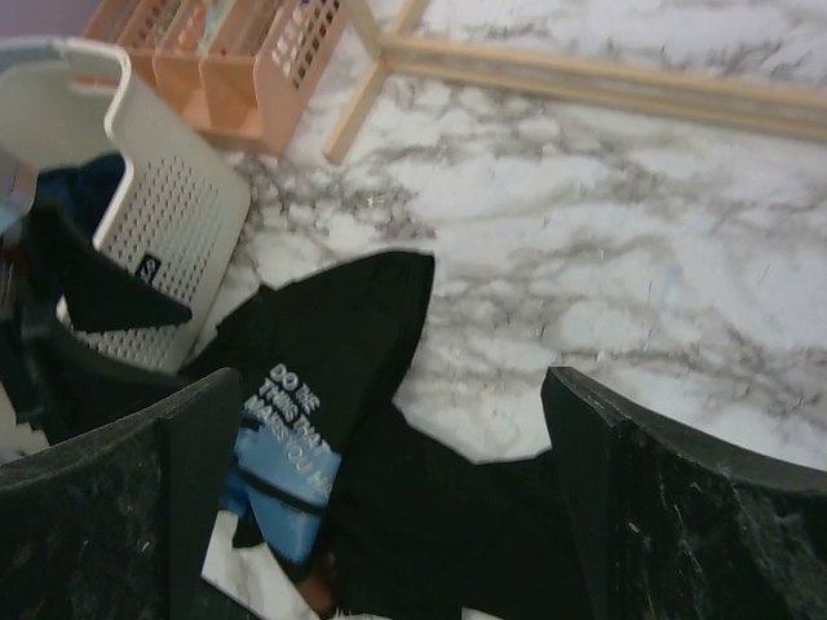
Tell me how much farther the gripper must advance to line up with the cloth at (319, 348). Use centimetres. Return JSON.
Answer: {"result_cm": 17.9}
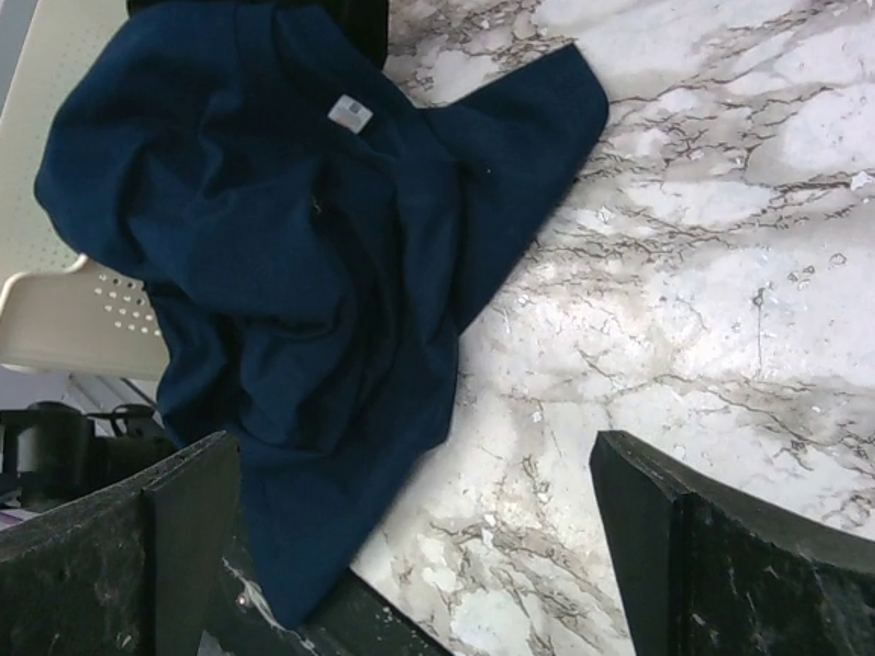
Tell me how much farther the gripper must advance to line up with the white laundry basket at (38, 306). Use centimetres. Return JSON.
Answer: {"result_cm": 20.1}
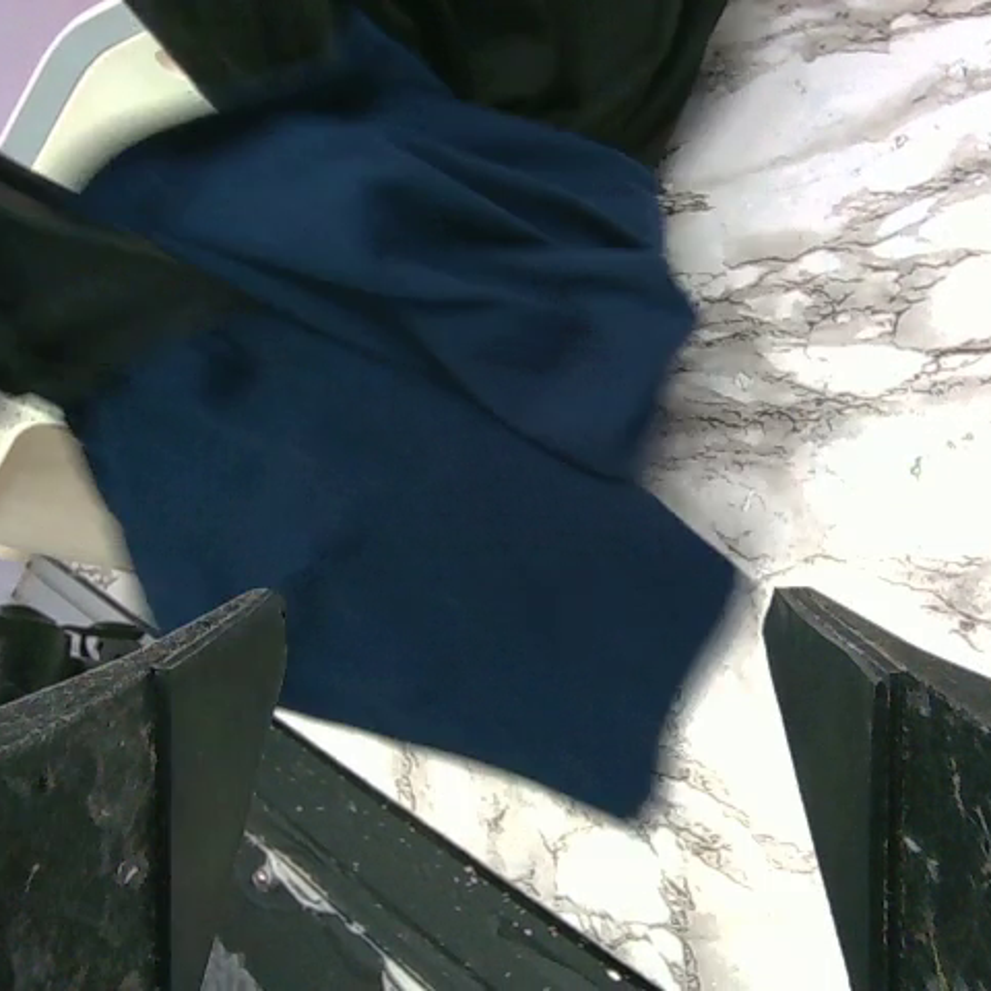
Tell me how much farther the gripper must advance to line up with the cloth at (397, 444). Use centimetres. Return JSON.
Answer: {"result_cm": 13.7}
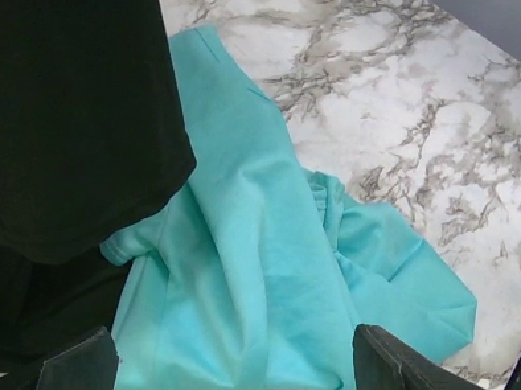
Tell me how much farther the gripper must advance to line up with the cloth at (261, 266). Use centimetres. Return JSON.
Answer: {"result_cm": 15.5}
